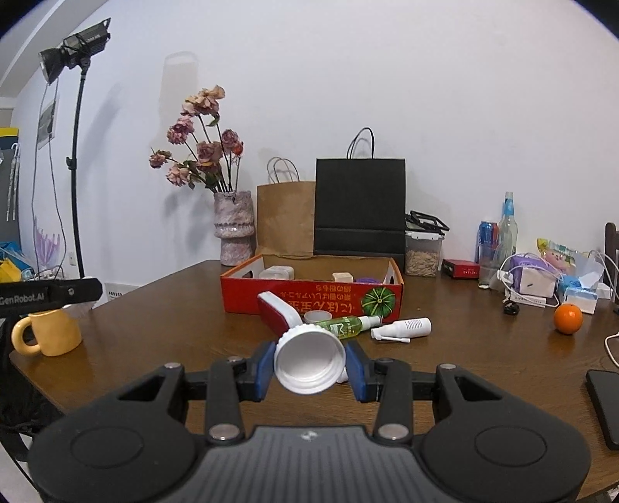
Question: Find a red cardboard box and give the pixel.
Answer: column 309, row 298

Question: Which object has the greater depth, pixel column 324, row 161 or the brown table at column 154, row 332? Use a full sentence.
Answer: Of the pair pixel column 324, row 161 and the brown table at column 154, row 332, the one farther out is pixel column 324, row 161.

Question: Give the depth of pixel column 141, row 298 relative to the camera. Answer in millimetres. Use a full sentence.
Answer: In camera coordinates, pixel column 141, row 298 has a depth of 610 millimeters.

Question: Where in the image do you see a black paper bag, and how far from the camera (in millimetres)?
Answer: column 360, row 209, 762 millimeters

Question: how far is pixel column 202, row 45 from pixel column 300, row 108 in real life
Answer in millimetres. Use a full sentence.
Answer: Between pixel column 300, row 108 and pixel column 202, row 45, the distance is 568 millimeters.

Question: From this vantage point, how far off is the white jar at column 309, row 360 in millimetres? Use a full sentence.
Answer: Along the camera's viewing axis, the white jar at column 309, row 360 is 145 millimeters out.

